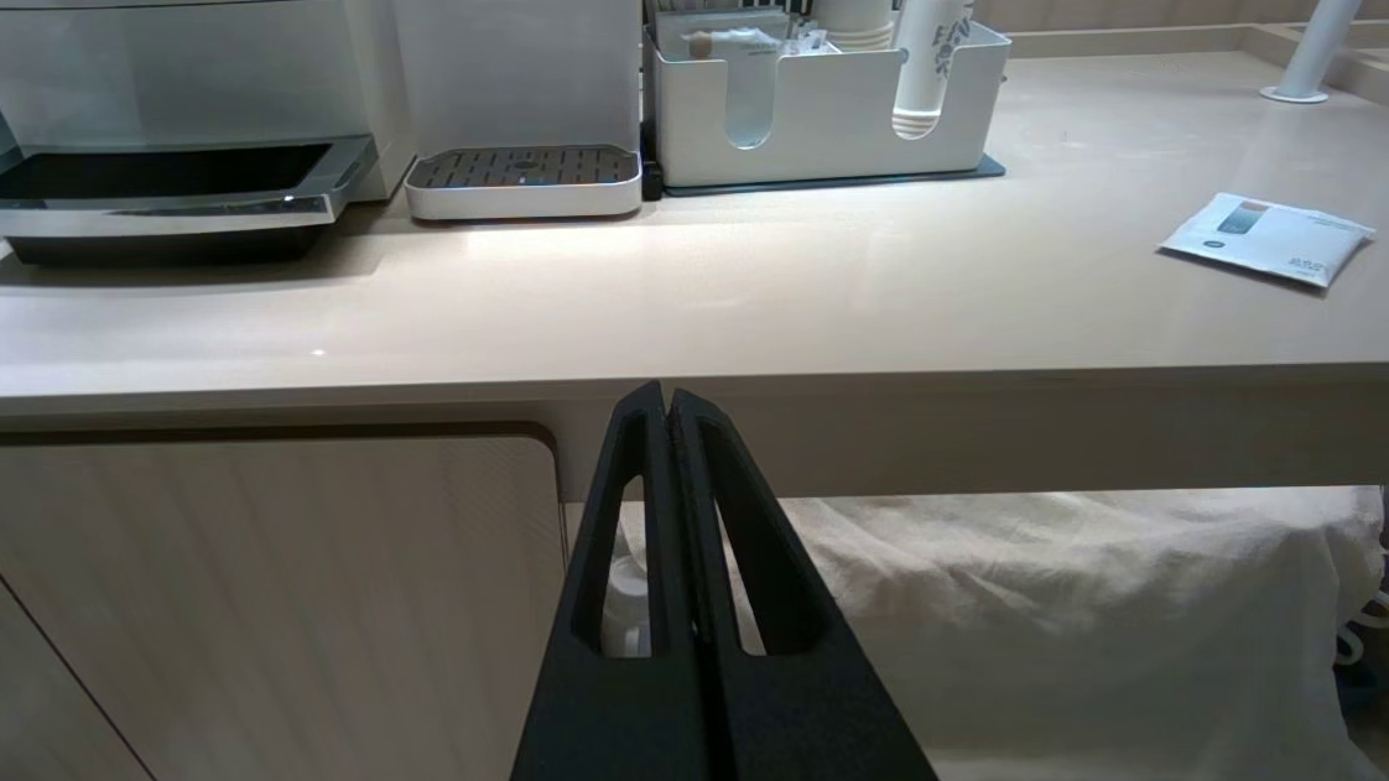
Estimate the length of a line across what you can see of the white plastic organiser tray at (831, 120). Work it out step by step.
Real size ~ 9.5 cm
Edge pixels: (828, 54), (835, 177)
Apparent size = sqrt((835 - 828)**2 + (177 - 54)**2) = 123 px
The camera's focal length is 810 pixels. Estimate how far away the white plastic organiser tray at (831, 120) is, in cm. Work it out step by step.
Depth = focal length * real size / apparent size = 810 * 9.5 / 123 = 62.6 cm
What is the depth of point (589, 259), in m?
0.586
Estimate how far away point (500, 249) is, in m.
0.607
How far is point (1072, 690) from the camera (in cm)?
78.0
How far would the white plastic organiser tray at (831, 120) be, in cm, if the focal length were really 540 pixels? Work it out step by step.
Depth = focal length * real size / apparent size = 540 * 9.5 / 123 = 41.7 cm
